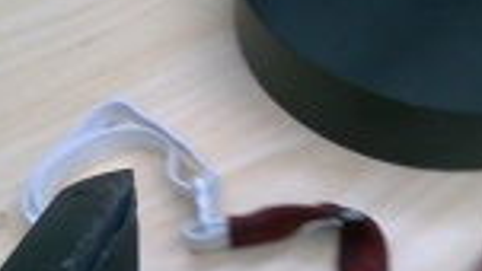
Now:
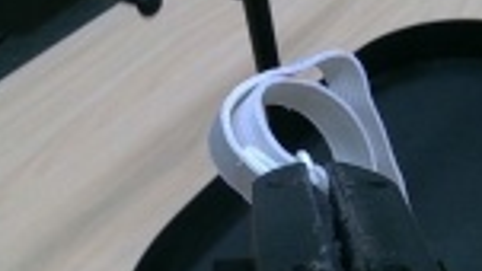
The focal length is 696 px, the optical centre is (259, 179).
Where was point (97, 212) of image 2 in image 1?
out of view
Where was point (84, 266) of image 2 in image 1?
out of view
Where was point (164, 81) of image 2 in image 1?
out of view
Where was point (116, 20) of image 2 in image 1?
out of view
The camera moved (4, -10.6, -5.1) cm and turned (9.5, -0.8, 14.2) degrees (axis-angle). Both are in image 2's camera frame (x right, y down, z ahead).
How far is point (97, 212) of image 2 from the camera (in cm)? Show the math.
Match in image 1: out of view, so can't triangulate
Estimated depth: about 40.7 cm
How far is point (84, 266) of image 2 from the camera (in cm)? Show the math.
Match in image 1: out of view, so can't triangulate
Estimated depth: about 38.0 cm
